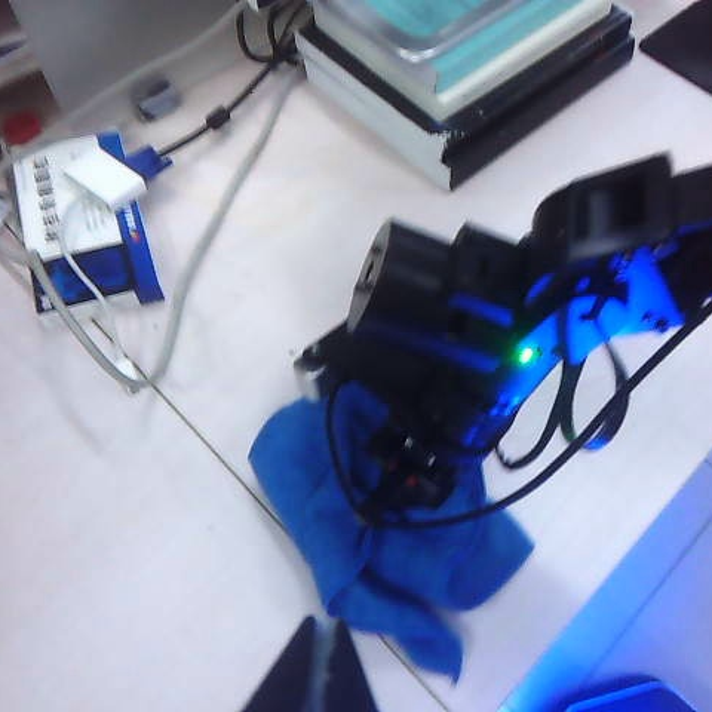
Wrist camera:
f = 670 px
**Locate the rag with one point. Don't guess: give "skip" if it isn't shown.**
[392, 556]

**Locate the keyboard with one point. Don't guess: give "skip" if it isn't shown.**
skip

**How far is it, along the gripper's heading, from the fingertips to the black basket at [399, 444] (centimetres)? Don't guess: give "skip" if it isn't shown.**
skip

